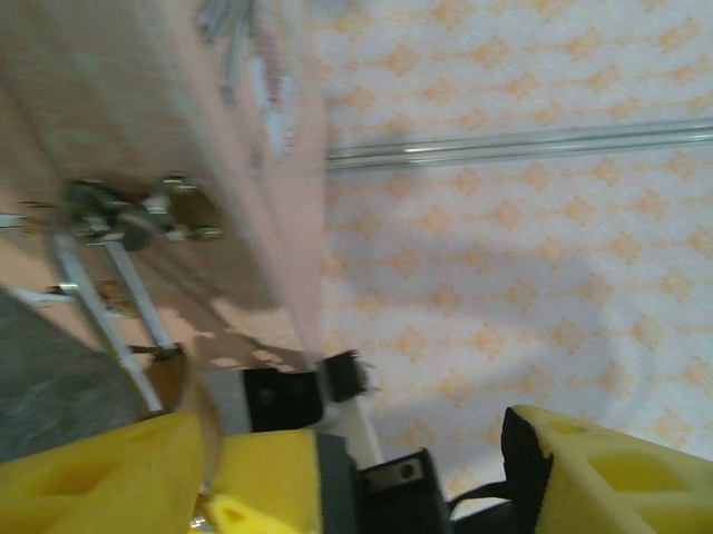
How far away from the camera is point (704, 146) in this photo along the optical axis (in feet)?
2.499

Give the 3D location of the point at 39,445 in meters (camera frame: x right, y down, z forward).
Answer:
(-0.104, 0.059, 0.145)

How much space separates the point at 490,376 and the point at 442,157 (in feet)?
1.265

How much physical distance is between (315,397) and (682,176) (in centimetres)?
82.8

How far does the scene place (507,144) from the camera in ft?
2.540

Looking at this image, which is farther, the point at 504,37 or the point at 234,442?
the point at 504,37

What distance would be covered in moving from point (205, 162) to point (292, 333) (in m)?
0.085

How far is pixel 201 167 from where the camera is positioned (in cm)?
9.2

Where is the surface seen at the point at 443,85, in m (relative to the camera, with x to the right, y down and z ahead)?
(0.139, -0.274, 0.653)

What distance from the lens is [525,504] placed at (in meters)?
0.081

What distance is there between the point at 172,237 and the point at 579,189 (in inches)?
31.54

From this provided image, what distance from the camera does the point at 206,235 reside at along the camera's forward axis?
0.107 m

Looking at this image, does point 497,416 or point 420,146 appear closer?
point 497,416

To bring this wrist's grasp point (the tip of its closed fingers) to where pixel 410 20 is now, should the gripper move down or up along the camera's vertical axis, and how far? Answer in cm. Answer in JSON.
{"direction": "up", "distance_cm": 34.5}

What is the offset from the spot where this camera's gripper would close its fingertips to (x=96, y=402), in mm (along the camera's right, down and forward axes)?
(-103, 19, 80)

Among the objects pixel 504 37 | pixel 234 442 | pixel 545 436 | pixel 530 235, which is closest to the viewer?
pixel 545 436

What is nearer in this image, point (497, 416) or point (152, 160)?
point (152, 160)

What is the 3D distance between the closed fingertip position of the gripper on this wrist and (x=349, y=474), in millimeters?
70

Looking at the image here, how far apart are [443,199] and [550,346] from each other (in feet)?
0.991

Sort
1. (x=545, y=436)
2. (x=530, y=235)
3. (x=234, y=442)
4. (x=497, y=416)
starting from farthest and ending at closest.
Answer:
(x=530, y=235) > (x=497, y=416) > (x=234, y=442) > (x=545, y=436)

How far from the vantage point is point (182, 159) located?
0.297 ft

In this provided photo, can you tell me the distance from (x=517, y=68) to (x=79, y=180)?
0.667 metres

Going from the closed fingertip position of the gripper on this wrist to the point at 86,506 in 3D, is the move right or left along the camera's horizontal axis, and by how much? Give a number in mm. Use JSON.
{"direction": "left", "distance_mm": 37}

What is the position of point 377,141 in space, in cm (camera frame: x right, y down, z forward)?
(4.6, -22.5, 78.0)

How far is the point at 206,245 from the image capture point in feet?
0.373

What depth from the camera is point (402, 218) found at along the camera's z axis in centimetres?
77.6

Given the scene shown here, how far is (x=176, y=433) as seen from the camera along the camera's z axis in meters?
0.080
